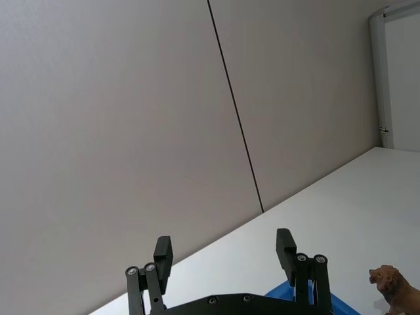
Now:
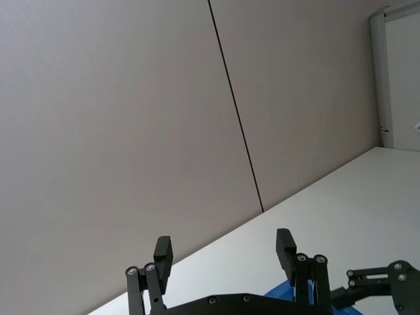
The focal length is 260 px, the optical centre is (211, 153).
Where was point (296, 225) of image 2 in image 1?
[297, 225]
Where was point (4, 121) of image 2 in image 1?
[5, 121]
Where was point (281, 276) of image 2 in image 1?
[282, 276]
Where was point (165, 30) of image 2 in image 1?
[165, 31]
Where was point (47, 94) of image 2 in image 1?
[48, 95]
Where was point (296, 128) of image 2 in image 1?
[296, 129]
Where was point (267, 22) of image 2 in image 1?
[267, 23]
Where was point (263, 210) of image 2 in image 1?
[263, 211]
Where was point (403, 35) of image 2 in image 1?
[403, 35]
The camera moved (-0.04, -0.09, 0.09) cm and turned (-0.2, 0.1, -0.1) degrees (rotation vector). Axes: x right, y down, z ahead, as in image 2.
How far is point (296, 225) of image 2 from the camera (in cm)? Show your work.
Match in image 1: (297, 225)
Lens distortion: small
Without the rotation = (297, 225) rotated by (0.2, -0.1, 0.1) degrees = (296, 224)
Shift in y = 224 − 225 = -1 px, too small to triangulate
Depth ≈ 51.5 cm
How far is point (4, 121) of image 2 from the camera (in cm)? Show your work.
Match in image 1: (5, 121)
Lens distortion: small
Without the rotation = (5, 121) rotated by (0.2, -0.1, 0.1) degrees = (4, 120)
Shift in y = 120 − 121 = -1 px, too small to triangulate
Depth ≈ 36.7 cm
